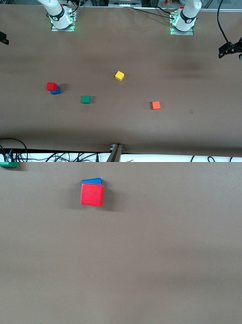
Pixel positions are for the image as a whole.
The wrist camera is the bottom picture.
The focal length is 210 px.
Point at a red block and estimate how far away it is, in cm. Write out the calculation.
Pixel: (92, 194)
Endpoints: (81, 193), (102, 195)
Size in pixels = √((102 - 81)² + (195 - 193)²) = 21 px
Physical size ≈ 5.1 cm
Depth = focal length · physical size / size in pixels = 210 · 5.1 / 21 = 51.0 cm
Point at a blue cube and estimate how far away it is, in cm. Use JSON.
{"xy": [92, 181], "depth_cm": 52.7}
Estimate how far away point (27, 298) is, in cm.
67.5
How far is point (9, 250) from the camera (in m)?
0.628
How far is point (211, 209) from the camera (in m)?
0.594
